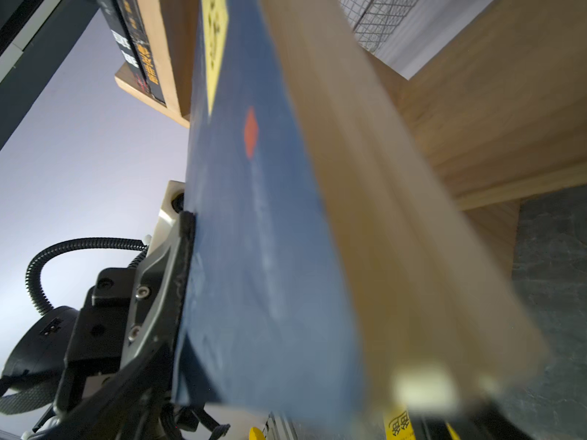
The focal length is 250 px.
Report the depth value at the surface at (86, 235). 621 mm.
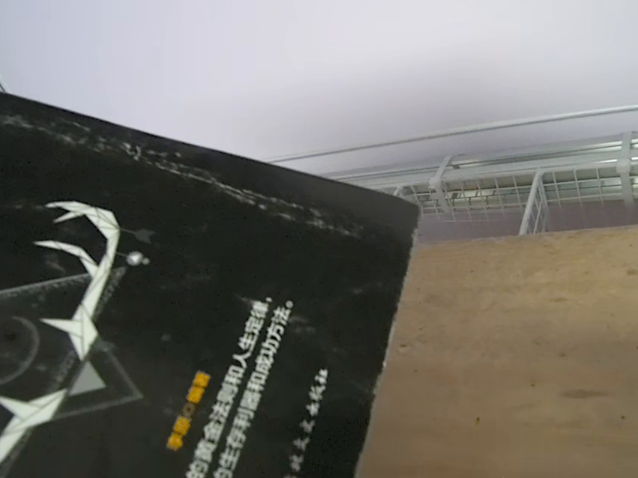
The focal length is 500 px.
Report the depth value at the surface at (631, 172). 296 mm.
